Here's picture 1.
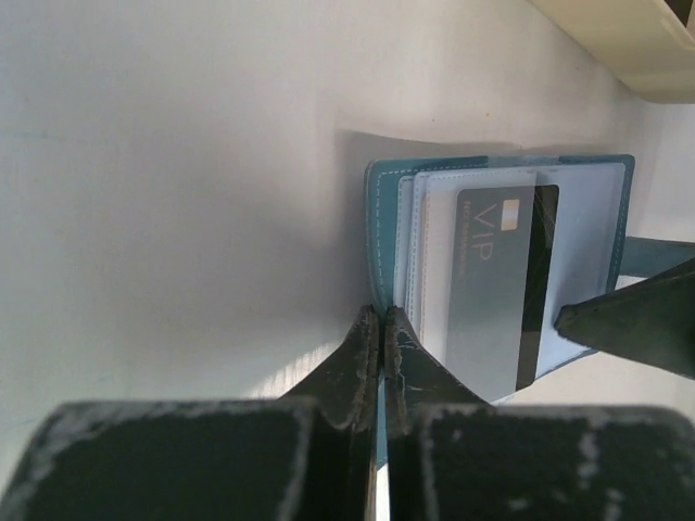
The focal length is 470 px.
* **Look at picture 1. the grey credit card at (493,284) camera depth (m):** 0.171
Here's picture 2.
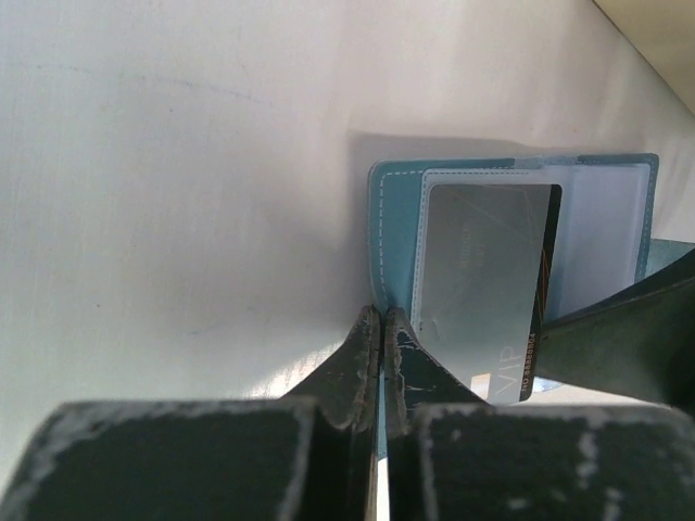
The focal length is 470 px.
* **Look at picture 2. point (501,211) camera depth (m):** 0.157
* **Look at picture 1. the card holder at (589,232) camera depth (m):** 0.201
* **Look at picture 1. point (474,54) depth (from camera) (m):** 0.155
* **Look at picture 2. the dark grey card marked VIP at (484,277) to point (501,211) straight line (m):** 0.024
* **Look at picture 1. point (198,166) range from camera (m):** 0.116
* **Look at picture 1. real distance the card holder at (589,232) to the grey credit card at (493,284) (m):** 0.066
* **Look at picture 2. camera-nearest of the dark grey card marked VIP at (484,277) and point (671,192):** dark grey card marked VIP at (484,277)
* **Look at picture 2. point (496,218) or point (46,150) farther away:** point (496,218)
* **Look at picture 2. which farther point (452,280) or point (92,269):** point (452,280)
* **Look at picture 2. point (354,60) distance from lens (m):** 0.130
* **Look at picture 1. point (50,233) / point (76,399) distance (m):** 0.039
